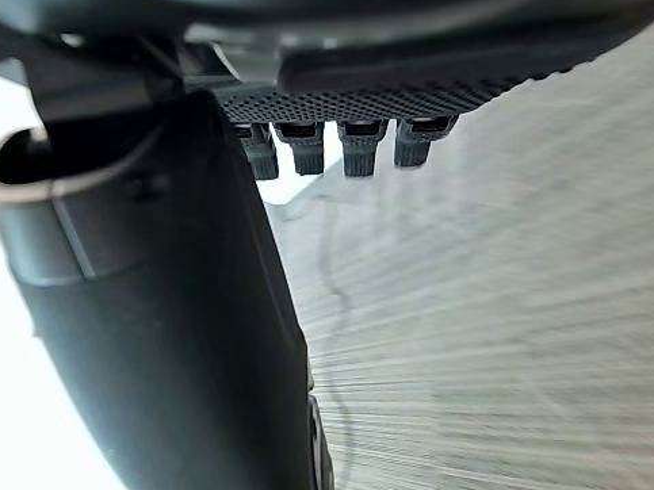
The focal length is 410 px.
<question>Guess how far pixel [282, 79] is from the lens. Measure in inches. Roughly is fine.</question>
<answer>The camera is 2 in from pixel [282, 79].</answer>
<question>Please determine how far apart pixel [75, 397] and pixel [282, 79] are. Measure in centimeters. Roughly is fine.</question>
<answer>approx 5 cm</answer>
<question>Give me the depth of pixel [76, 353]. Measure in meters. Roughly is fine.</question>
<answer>Depth: 0.05 m.</answer>
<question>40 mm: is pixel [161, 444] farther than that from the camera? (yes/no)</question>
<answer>Yes.</answer>
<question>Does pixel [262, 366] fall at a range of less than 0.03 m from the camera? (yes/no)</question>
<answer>No.</answer>
